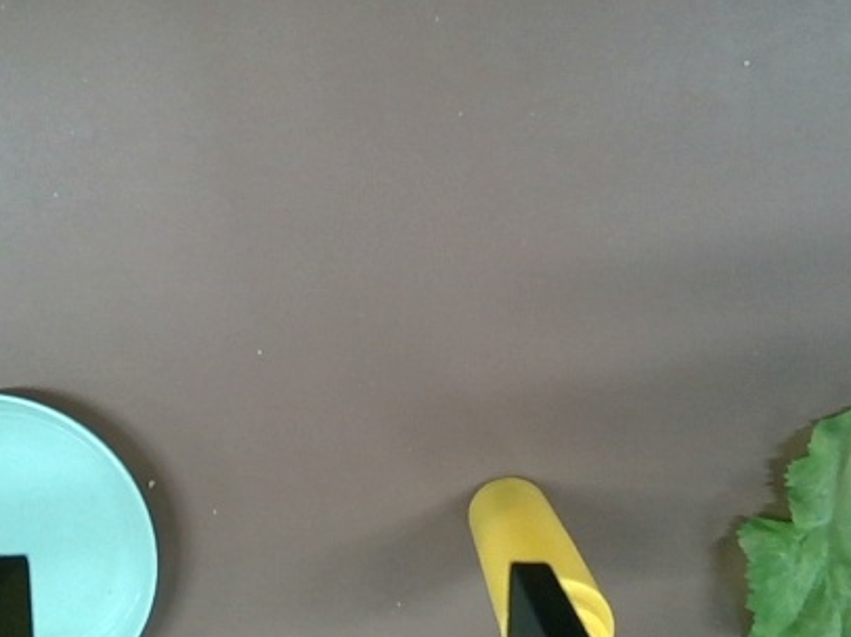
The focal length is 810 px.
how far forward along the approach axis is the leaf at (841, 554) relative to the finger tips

It's 0.285 meters.

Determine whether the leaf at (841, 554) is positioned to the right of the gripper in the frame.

yep

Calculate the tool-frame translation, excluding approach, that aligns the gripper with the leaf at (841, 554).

Move the gripper 0.309 meters to the right and 0.131 meters down.

